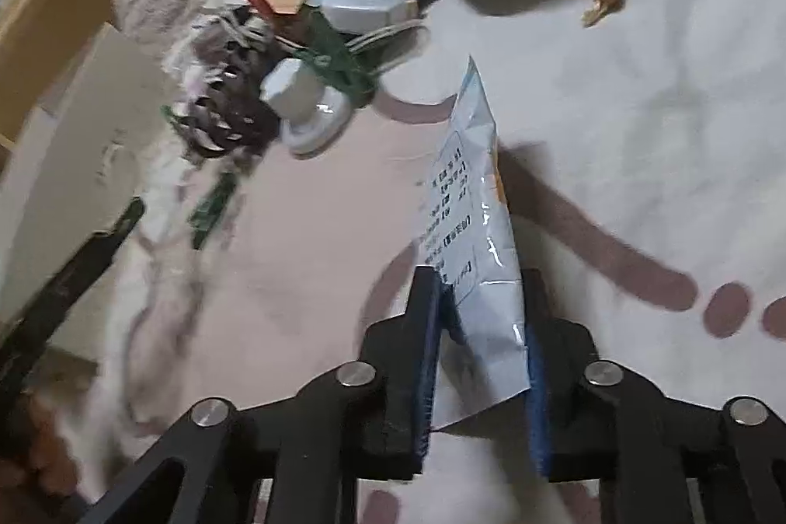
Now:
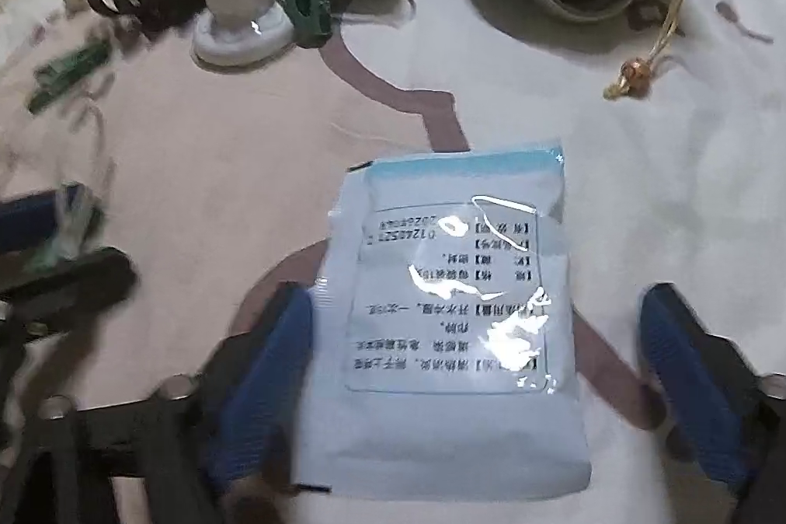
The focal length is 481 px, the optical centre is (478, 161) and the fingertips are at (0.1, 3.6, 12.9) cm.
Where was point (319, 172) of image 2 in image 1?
[395, 196]
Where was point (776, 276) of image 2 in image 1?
out of view
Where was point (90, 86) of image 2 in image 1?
[229, 211]
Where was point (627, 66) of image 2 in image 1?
out of view
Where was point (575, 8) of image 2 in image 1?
out of view
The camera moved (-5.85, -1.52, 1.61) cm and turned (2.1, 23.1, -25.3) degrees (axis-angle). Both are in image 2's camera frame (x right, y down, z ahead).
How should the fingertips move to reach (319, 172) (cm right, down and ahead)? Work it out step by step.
Match in image 1: (395, 196)
Lens distortion: small
With the camera's turn undone = (395, 196) rotated by (-2.1, -23.1, 25.3) degrees = (160, 128)
Shift in x = 160 - 319 = -159 px
Pixels from centre = 160 - 478 = -318 px
Depth = (focal length × move right - pixels from centre × move ahead) / shift = (481 × (-5.85) - (-318) × 1.61) / (-159) = (-2813.85 - (-511.98)) / (-159) = -2301.87 / (-159) = 14.5 cm
Right of the camera ≈ -5.0 cm
Down from the camera ≈ 0.3 cm
From the fingertips = (right, down, depth) - fingertips = (-5.0, 0.3, 14.5) - (0.1, 3.6, 12.9) = (-5.1, -3.3, 1.6) cm
Between the fingers? no
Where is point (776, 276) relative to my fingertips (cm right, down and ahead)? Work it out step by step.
Match in image 1: out of view, so can't triangulate
Estimated depth ≈ 12.5 cm
Right of the camera ≈ 9.2 cm
Down from the camera ≈ 3.5 cm
From the fingertips = (right, down, depth) - fingertips = (9.2, 3.5, 12.5) - (0.1, 3.6, 12.9) = (9.1, -0.1, -0.4) cm
Between the fingers? no
